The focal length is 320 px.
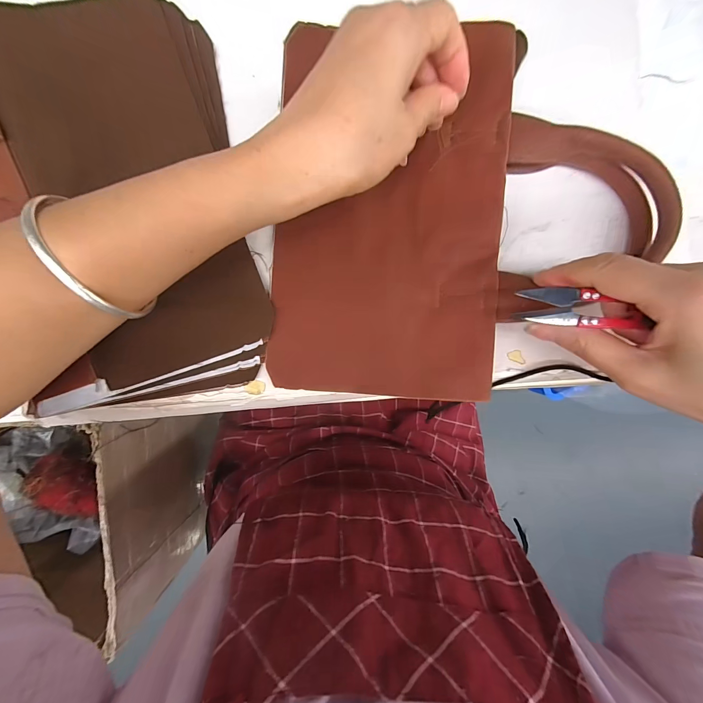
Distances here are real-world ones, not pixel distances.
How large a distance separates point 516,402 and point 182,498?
3.569 feet

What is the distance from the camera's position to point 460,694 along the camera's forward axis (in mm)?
157

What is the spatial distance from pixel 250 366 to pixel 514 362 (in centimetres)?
19.3

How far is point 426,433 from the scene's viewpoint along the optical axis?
438mm

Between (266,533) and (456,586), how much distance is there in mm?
135

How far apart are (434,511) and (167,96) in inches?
14.36

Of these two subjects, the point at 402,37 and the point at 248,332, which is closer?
the point at 402,37

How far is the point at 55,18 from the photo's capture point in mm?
209

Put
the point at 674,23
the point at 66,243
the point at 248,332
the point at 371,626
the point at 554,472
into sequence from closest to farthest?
the point at 66,243
the point at 371,626
the point at 248,332
the point at 674,23
the point at 554,472

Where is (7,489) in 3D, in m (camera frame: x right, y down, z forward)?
(-0.433, 0.174, 0.405)

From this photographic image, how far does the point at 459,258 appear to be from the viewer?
22.1cm

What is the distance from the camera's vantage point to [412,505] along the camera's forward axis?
274 millimetres

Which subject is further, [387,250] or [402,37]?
[387,250]

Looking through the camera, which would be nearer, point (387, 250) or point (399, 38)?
point (399, 38)

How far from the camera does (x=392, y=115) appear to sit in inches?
6.14

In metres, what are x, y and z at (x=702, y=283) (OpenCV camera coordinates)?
(0.157, -0.030, 0.144)

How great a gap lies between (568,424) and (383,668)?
1.07 meters

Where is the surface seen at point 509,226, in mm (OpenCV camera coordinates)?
(118, -93, 240)

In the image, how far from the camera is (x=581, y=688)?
0.17m

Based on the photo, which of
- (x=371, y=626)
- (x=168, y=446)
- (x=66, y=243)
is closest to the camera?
(x=66, y=243)

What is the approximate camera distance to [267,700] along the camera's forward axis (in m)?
0.14

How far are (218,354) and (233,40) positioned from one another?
223 mm

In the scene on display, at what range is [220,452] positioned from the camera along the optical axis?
43.7 cm
